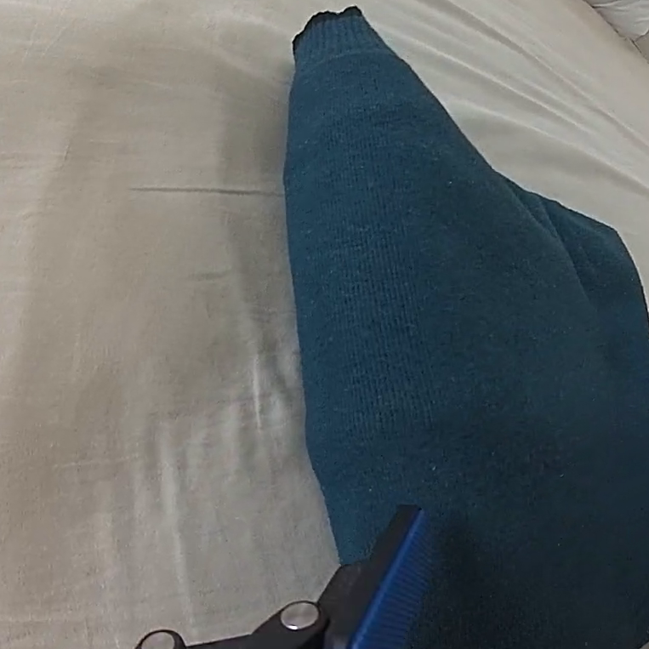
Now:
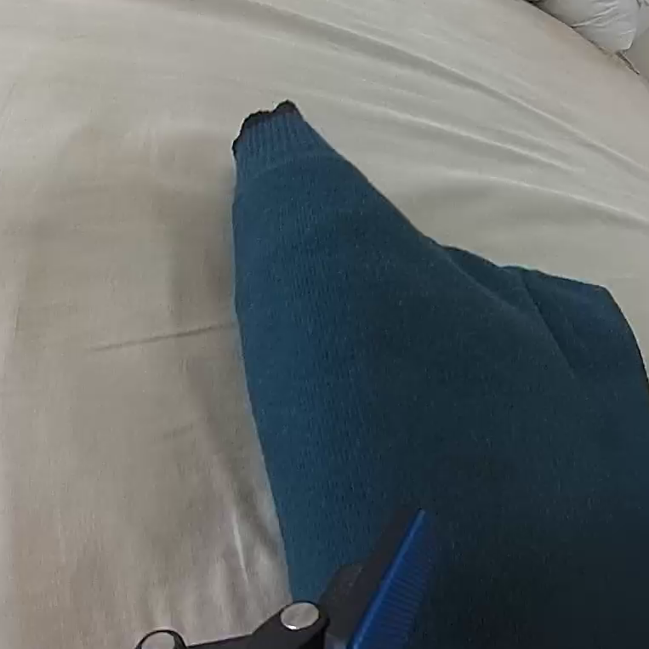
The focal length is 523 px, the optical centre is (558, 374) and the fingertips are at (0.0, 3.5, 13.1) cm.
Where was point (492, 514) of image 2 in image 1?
[511, 383]
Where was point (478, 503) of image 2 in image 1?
[500, 371]
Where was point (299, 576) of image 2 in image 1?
[313, 431]
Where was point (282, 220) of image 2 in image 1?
[349, 97]
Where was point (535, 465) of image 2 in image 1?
[553, 351]
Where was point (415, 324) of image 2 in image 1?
[460, 203]
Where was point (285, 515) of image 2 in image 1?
[306, 367]
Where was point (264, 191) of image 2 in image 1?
[329, 74]
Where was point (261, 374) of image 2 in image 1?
[308, 228]
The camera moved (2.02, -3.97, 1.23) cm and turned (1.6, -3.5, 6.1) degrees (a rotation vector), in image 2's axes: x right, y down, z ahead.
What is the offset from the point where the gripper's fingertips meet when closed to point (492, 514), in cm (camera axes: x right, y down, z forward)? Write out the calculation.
Match in image 1: (511, 383)
Lens distortion: small
With the camera's turn undone = (511, 383) rotated by (-1.6, 3.5, -6.1) degrees = (545, 401)
Disparity in y = 401 - 514 = -113 px
Pixels from centre = 401 - 374 = 27 px
Depth = (focal length * move down - pixels from centre * move ahead) / disparity = (523 * (-3.97) - 27 * 1.23) / (-113) = (-2076.31 - 33.21) / (-113) = -2109.52 / (-113) = 18.7 cm
Right of the camera ~ -2.5 cm
Down from the camera ~ 5.1 cm
Offset = (right, down, depth) - fingertips = (-2.5, 5.1, 18.7) - (0.0, 3.5, 13.1) = (-2.5, 1.6, 5.6) cm
Is that point where the fingertips would close? no
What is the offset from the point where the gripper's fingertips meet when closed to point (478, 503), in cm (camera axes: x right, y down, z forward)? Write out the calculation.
Match in image 1: (500, 371)
Lens distortion: small
With the camera's turn undone = (500, 371) rotated by (-1.6, 3.5, -6.1) degrees = (533, 390)
Disparity in y = 390 - 503 = -113 px
Pixels from centre = 390 - 374 = 16 px
Depth = (focal length * move down - pixels from centre * move ahead) / disparity = (523 * (-3.97) - 16 * 1.23) / (-113) = (-2076.31 - 19.68) / (-113) = -2095.99 / (-113) = 18.5 cm
Right of the camera = (x - centre x) * depth / focal length = (478 - 558) * 18.5 / 523 = -2.8 cm
Down from the camera = (y - centre y) * depth / focal length = (503 - 374) * 18.5 / 523 = 4.6 cm
Offset = (right, down, depth) - fingertips = (-2.8, 4.6, 18.5) - (0.0, 3.5, 13.1) = (-2.8, 1.1, 5.4) cm
Is that point where the fingertips would close? no
